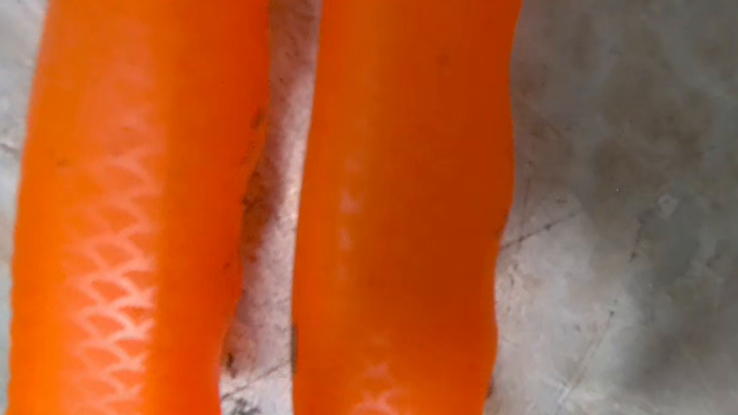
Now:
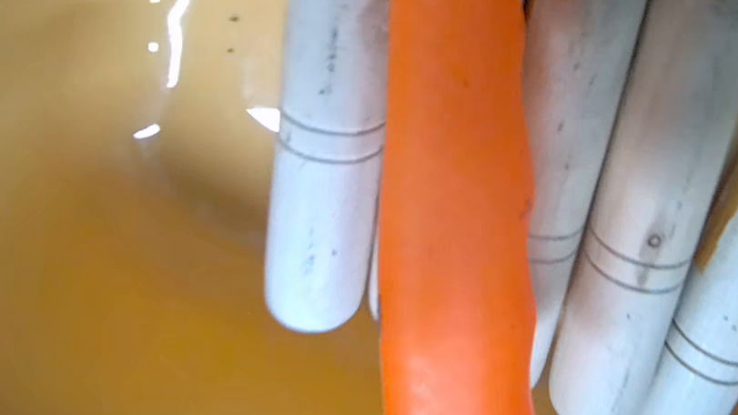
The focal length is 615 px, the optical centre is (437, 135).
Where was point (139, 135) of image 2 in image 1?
out of view
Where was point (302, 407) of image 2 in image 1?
out of view
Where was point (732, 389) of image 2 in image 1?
out of view
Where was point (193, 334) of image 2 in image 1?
out of view
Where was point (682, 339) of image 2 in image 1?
out of view
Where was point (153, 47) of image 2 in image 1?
out of view
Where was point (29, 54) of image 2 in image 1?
out of view
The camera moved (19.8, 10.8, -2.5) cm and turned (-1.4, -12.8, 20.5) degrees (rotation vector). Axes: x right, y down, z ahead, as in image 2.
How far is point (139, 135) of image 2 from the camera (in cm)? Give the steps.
In image 1: out of view, so can't triangulate
Depth by eye: about 15.2 cm
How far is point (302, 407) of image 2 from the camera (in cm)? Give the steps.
In image 1: out of view, so can't triangulate
Depth by eye: about 15.9 cm
